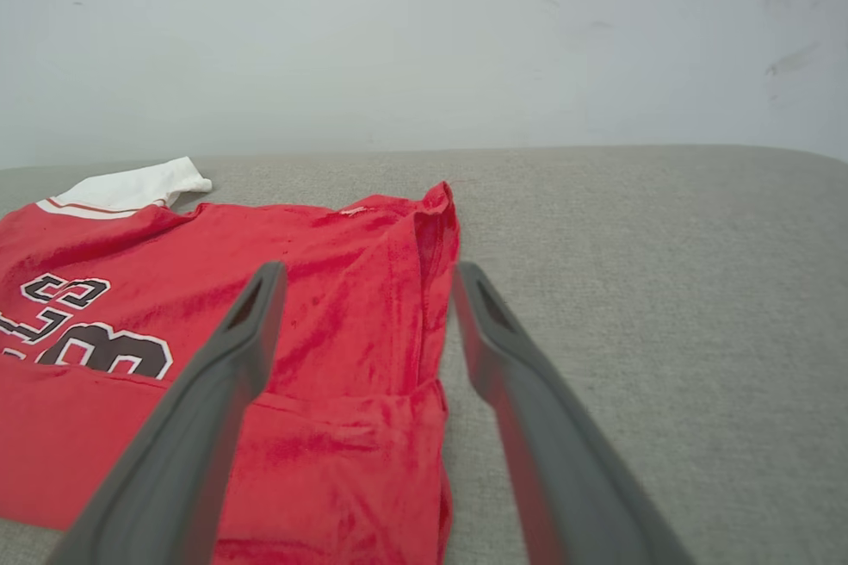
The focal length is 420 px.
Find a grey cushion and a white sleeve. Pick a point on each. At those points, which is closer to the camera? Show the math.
Grey cushion: at (700, 269), depth ~ 23.8 cm
White sleeve: at (111, 195), depth ~ 38.2 cm
Comparison: 23.8 < 38.2
Closer: grey cushion
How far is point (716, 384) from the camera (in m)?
0.185
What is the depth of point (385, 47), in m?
0.516
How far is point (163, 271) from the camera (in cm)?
28.8
